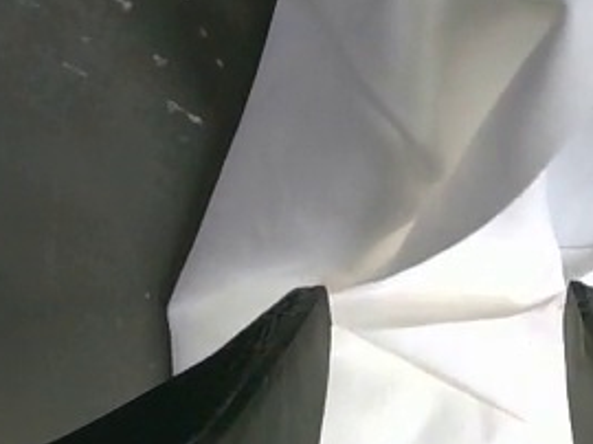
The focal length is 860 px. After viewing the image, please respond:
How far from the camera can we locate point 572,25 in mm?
103

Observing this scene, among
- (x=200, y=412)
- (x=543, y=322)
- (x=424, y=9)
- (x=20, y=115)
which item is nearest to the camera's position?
(x=200, y=412)

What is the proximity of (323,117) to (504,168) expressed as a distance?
37mm

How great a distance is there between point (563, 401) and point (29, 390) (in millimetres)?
140

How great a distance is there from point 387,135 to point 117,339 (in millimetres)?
68

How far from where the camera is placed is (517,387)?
0.220 meters

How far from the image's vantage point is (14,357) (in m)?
0.163

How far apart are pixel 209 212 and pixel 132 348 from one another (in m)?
0.030

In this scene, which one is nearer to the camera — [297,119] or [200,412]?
[200,412]

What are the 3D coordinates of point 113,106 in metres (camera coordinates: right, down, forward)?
(-0.032, -0.021, 0.159)

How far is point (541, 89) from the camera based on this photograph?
0.364 ft

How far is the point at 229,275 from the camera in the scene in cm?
16.8

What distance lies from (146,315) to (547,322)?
0.326 feet

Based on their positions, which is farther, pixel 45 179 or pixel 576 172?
pixel 576 172

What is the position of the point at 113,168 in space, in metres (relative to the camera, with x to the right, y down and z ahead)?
(-0.032, -0.010, 0.162)

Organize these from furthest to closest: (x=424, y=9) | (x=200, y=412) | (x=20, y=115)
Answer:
(x=20, y=115) → (x=424, y=9) → (x=200, y=412)

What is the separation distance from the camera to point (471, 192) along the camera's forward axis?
0.427ft

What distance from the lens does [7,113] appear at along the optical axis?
5.97 inches

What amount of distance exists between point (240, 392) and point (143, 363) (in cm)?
7.9

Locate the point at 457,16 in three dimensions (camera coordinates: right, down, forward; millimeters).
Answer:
(22, -28, 115)

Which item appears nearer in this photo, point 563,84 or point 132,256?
point 563,84

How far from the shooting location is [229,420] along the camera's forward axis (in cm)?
9.1

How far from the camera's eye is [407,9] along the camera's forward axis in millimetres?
118
